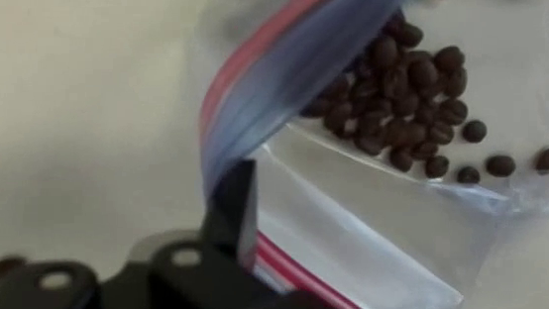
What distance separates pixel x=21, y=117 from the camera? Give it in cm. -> 18.4 centimetres
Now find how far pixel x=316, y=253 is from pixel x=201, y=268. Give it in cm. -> 12.6 centimetres
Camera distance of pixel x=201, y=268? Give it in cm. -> 11.4 centimetres
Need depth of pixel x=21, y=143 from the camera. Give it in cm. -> 18.7 centimetres
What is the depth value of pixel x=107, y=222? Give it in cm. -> 20.6 centimetres
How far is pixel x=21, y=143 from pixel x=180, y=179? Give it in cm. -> 4.4 centimetres
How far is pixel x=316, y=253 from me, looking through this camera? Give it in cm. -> 23.6 centimetres
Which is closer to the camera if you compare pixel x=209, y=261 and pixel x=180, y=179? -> pixel x=209, y=261
